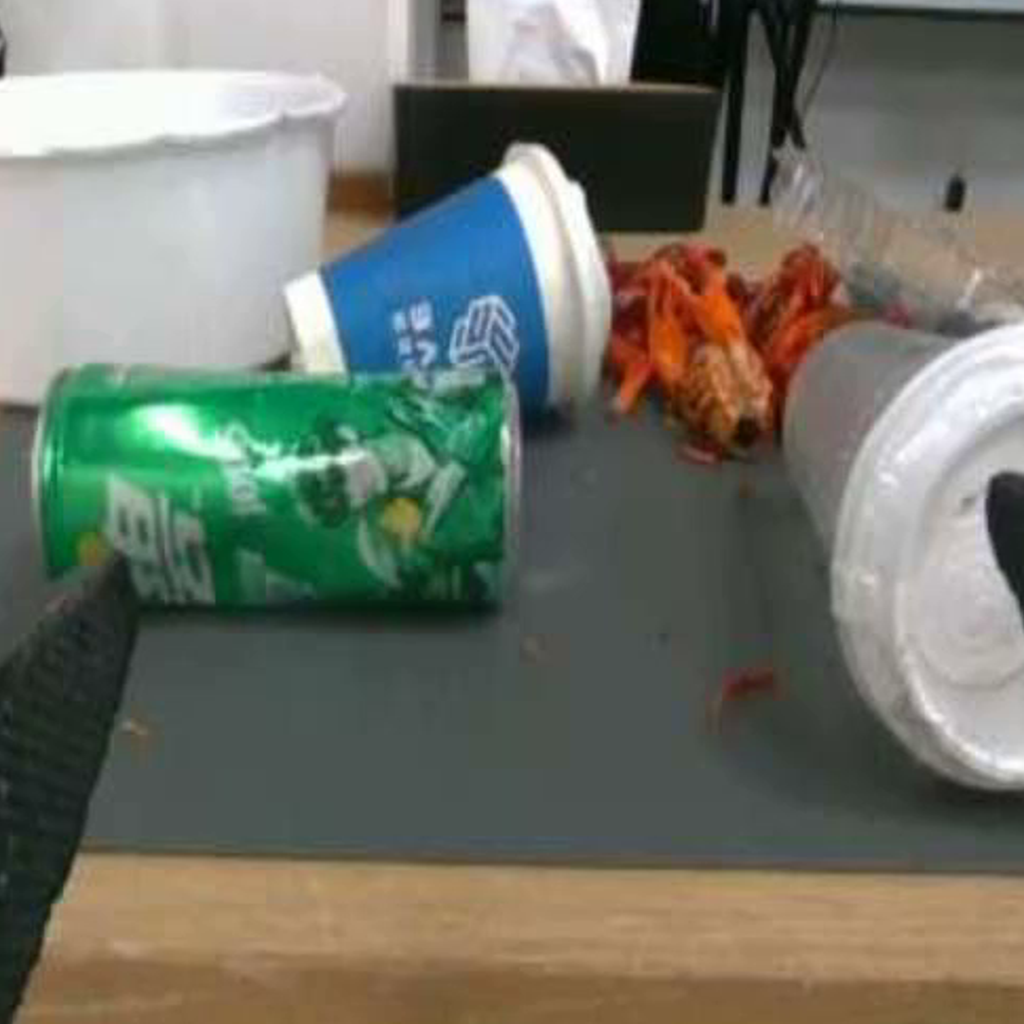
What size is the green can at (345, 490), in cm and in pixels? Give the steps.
Real size ≈ 14.2 cm
Opposite edges: (32, 483), (517, 494)
Apparent size = √((517 - 32)² + (494 - 483)²) = 485 px
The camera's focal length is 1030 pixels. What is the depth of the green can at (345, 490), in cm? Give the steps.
Distance from the camera = focal length · real size / apparent size = 1030 · 14.2 / 485 = 30.2 cm
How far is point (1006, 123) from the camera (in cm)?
275.3
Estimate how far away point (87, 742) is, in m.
0.106
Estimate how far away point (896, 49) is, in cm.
269.3
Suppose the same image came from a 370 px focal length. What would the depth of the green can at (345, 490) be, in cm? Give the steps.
Distance from the camera = focal length · real size / apparent size = 370 · 14.2 / 485 = 10.8 cm
